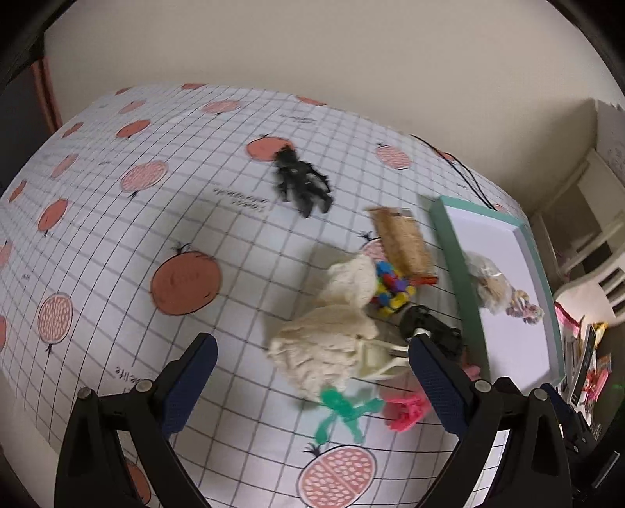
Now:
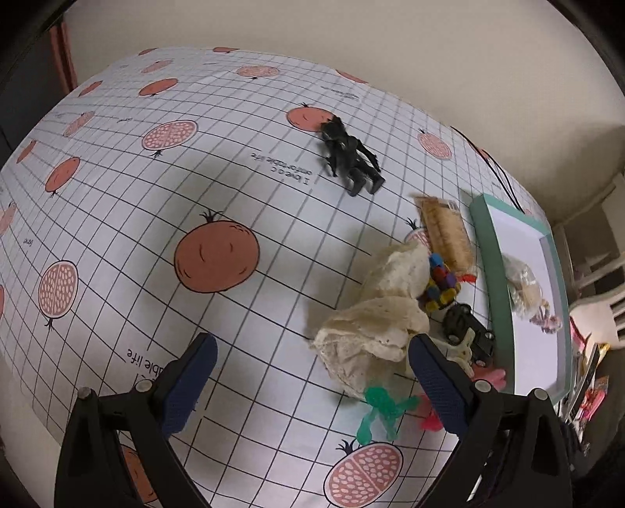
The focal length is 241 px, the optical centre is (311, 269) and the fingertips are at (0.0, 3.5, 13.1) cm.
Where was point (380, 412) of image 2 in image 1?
[340, 415]
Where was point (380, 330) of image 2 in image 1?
[324, 336]
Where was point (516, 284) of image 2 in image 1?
[480, 280]
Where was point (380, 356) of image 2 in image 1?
[327, 360]
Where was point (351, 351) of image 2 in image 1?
[301, 358]
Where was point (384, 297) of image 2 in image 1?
[326, 306]
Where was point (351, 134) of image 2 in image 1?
[303, 159]
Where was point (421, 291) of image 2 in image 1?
[367, 298]
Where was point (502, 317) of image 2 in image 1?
[470, 314]
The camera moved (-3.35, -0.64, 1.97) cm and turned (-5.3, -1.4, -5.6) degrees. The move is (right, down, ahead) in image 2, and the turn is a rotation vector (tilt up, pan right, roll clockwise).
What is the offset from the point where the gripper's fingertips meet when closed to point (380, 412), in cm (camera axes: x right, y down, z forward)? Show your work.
Match in image 1: (340, 415)
Lens distortion: too large to triangulate
Depth: about 14.1 cm
Right of the camera: about 4.8 cm
Down from the camera: about 10.0 cm
From the fingertips = (right, down, depth) - fingertips = (4.8, 10.0, 14.1) - (0.0, 3.5, 13.1) = (4.8, 6.5, 1.0) cm
Would closing now pinch that exact spot? no
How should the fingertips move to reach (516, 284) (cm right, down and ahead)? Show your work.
Match in image 1: (480, 280)
Lens distortion: too large to triangulate
Depth: about 18.2 cm
Right of the camera: about 21.3 cm
Down from the camera: about 1.6 cm
From the fingertips = (right, down, depth) - fingertips = (21.3, 1.6, 18.2) - (0.0, 3.5, 13.1) = (21.3, -1.9, 5.1) cm
Would closing now pinch that exact spot? no
